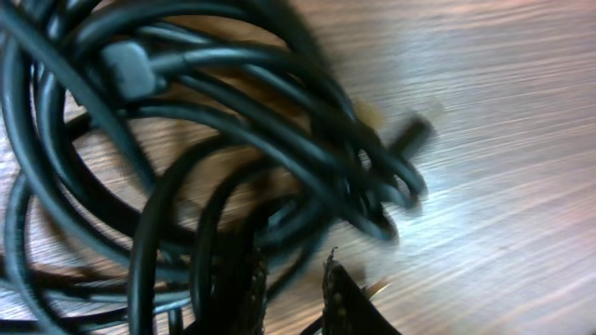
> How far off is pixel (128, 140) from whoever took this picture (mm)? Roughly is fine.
Around 95 mm.
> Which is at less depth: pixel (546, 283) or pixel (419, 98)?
Pixel (419, 98), it seems.
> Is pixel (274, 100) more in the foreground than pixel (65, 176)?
No.
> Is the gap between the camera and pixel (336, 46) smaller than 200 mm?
Yes.
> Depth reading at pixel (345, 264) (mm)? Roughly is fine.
159 mm from the camera.
